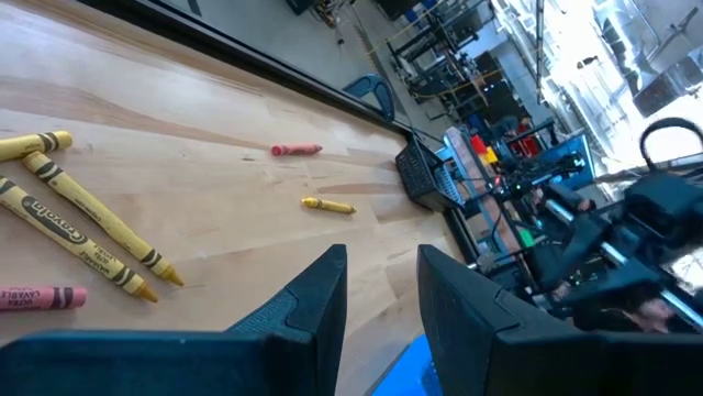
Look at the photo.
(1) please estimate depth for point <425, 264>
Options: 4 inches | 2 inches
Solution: 4 inches
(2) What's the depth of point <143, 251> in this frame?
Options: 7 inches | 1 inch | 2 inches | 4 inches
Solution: 7 inches
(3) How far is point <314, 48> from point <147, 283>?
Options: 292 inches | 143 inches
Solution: 143 inches
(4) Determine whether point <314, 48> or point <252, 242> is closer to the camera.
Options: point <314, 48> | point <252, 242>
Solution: point <252, 242>
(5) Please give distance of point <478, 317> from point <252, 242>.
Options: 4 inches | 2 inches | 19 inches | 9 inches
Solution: 9 inches
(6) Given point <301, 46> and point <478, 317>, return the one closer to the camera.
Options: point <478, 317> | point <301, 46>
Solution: point <478, 317>
